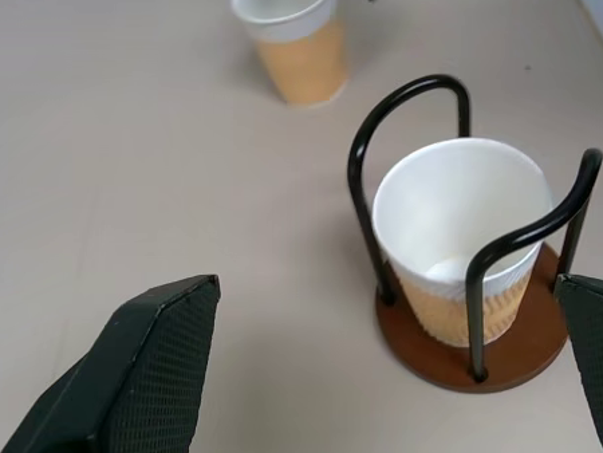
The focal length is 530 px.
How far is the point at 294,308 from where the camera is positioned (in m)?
0.309

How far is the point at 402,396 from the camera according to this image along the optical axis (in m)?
0.265

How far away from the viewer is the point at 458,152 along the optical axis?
228mm

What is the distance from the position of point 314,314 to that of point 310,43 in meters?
0.191

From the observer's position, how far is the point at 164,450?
0.075m

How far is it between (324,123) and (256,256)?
0.115m

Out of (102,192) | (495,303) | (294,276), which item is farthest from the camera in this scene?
(102,192)

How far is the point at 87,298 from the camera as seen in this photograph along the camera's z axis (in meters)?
0.355

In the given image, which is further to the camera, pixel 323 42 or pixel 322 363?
pixel 323 42

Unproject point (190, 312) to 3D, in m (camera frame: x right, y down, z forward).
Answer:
(-0.018, 0.015, 0.089)

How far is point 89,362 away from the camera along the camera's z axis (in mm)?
68

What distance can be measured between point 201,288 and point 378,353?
20.3cm

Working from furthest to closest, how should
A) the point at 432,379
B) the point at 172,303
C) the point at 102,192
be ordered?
the point at 102,192 > the point at 432,379 > the point at 172,303

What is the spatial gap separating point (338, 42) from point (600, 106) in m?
0.186

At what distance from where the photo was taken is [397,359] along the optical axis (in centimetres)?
27.6

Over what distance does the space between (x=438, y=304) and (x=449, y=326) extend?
26mm

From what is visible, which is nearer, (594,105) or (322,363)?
(322,363)

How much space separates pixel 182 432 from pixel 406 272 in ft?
0.470

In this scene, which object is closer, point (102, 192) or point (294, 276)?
point (294, 276)

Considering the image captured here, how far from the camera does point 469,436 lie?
24.5cm

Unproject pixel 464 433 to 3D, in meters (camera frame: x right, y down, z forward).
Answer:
(0.079, 0.101, 0.247)

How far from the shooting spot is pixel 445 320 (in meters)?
0.238

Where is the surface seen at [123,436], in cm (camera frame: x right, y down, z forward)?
(-2.1, 2.5, 6.4)
